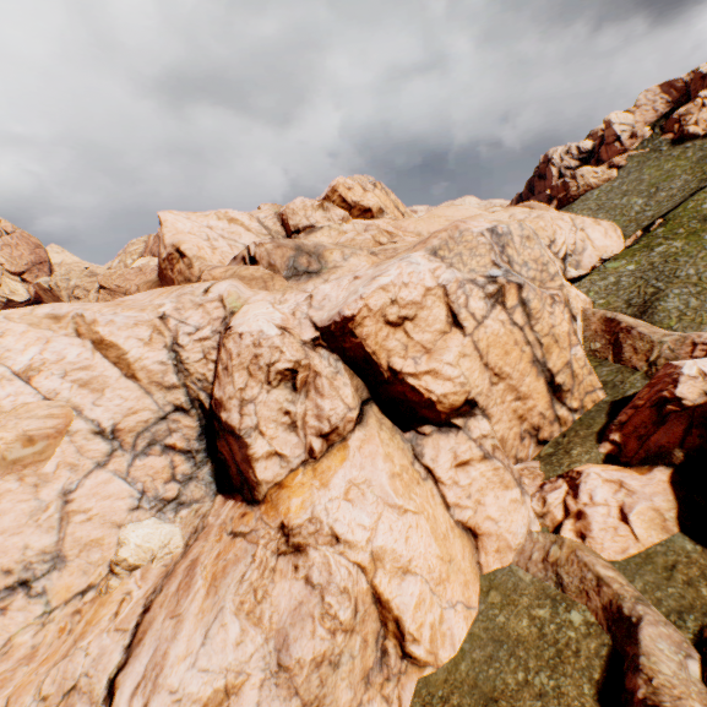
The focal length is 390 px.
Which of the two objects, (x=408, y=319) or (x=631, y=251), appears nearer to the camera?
(x=408, y=319)

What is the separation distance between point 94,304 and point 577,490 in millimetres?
32195

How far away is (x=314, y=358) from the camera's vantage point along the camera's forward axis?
76.0 feet

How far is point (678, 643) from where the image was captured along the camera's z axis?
538 inches

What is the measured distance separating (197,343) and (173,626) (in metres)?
15.5

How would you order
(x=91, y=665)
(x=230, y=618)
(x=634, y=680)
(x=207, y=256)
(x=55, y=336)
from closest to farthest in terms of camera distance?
(x=634, y=680) < (x=230, y=618) < (x=91, y=665) < (x=55, y=336) < (x=207, y=256)

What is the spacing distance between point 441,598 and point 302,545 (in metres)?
6.60

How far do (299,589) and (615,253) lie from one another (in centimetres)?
4828

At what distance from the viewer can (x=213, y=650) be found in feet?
51.6

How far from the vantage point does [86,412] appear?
2499 centimetres

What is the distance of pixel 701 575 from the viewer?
15839 millimetres

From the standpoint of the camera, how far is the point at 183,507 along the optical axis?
25.5 meters

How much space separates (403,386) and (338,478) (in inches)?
240

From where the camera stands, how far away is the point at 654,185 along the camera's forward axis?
61.2m

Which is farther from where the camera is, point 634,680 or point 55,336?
point 55,336

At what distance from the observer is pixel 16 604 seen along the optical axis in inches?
846

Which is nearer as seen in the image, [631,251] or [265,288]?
[265,288]

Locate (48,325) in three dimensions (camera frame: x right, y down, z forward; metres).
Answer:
(-19.74, -1.90, 25.90)

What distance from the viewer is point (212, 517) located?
81.6ft

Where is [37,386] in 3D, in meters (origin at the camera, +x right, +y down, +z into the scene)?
(-19.21, 1.94, 24.50)

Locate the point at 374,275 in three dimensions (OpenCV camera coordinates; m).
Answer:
(1.35, -5.06, 24.77)

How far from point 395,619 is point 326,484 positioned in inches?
248

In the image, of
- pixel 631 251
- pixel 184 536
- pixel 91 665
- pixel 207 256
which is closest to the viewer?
pixel 91 665
